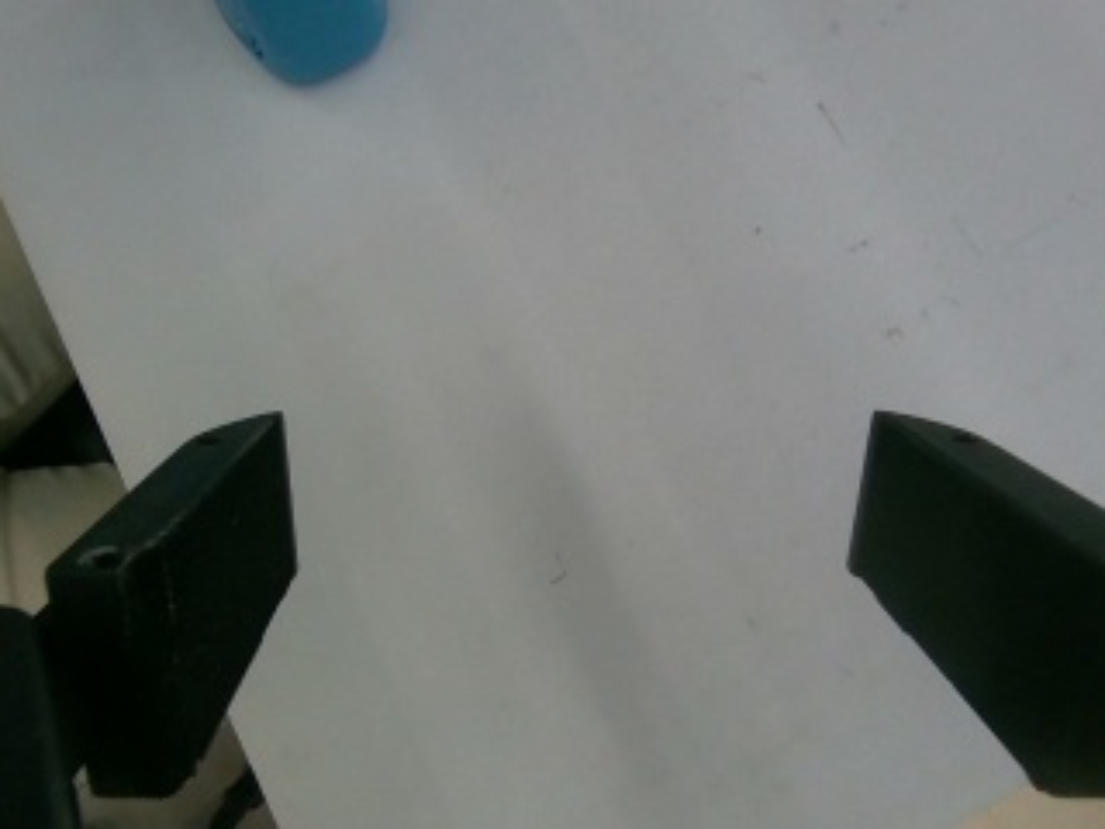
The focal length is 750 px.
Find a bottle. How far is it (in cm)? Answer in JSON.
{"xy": [298, 36], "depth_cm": 21.1}
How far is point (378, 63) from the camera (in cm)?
23.7
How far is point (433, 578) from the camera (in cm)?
21.0
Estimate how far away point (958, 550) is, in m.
0.081
